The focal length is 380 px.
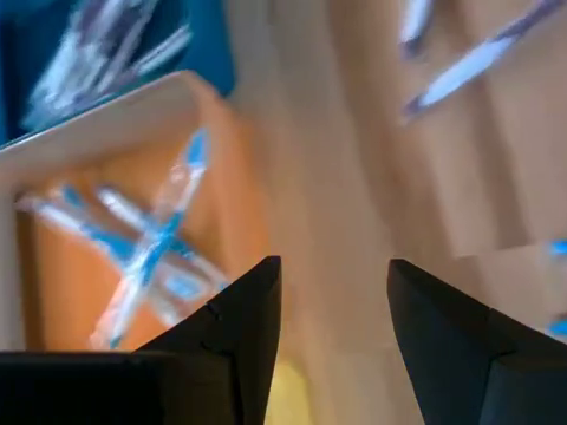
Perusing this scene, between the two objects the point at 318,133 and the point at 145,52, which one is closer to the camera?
the point at 318,133

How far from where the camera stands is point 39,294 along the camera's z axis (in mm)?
361

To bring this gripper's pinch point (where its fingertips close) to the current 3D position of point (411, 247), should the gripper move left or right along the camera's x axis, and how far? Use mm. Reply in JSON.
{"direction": "right", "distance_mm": 66}

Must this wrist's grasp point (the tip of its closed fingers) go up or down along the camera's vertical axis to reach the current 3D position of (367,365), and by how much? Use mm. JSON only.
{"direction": "down", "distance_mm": 78}

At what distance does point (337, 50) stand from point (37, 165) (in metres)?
0.261

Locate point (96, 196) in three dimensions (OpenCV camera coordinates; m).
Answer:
(-0.162, -0.014, 0.339)

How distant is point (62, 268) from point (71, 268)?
1.2 cm

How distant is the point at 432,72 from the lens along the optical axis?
24.1 cm

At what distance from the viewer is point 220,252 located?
0.289 metres

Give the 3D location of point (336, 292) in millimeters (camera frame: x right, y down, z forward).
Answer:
(35, 53, 255)

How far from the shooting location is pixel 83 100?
34.0 cm

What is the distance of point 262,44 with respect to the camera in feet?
0.961

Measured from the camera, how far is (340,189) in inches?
10.23

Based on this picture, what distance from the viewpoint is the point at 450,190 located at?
23.1 centimetres

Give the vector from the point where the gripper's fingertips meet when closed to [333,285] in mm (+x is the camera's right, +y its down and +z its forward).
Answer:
(19, 29, 147)

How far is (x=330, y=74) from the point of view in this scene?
26.9cm

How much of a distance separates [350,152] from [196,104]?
10.9cm

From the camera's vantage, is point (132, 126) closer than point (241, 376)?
No

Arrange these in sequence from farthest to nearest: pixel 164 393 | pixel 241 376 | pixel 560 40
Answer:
pixel 560 40
pixel 241 376
pixel 164 393

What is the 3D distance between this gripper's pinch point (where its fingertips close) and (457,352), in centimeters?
4.6

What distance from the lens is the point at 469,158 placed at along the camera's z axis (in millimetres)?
229

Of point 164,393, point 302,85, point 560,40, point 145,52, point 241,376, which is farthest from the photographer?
point 145,52

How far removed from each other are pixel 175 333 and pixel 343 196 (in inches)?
8.08

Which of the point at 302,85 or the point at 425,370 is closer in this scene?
the point at 425,370

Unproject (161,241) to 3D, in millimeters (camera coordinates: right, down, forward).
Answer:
(-91, 22, 291)

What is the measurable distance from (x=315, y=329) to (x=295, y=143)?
131 millimetres

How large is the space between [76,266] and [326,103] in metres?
0.261
